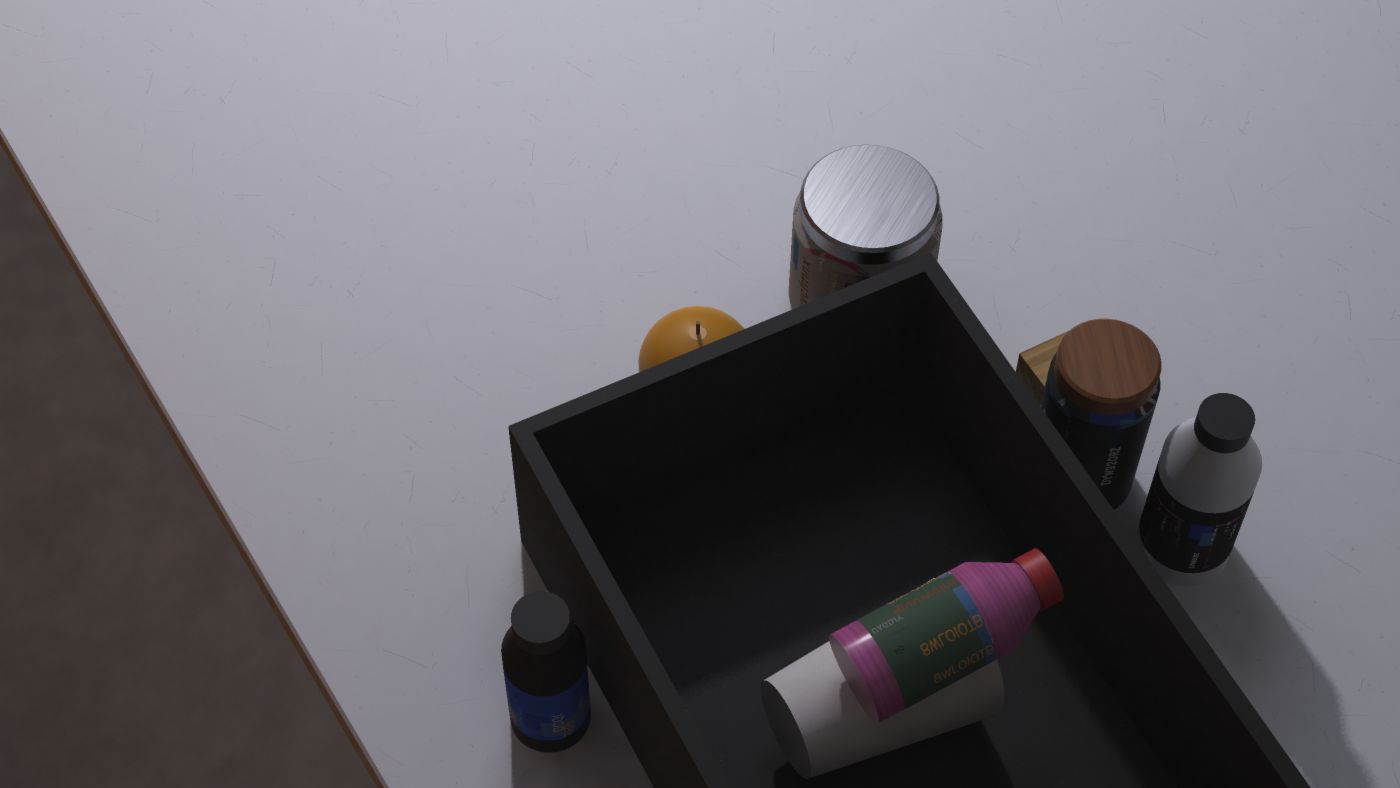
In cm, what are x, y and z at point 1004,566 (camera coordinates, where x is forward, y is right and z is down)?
(119.2, 15.5, 8.8)

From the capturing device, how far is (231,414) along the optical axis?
139.3 cm

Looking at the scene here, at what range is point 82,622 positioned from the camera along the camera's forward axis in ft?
6.692

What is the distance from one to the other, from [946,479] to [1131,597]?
7.09 inches

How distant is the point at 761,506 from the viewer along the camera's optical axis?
4.447ft

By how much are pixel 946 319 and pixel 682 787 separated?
1.002 ft

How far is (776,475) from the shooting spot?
4.487 feet

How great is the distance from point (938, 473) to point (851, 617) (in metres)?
0.110

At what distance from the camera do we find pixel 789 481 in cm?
136.5

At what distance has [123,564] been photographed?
2073 mm

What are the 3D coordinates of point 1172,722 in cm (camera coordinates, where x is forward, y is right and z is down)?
(122.9, 24.8, 17.3)

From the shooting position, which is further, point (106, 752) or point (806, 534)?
point (106, 752)

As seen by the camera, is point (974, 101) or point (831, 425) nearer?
point (831, 425)

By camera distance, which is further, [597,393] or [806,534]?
[806,534]

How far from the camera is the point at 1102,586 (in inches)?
49.02

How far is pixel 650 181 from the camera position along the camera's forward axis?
1.496 metres

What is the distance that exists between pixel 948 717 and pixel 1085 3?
579 millimetres
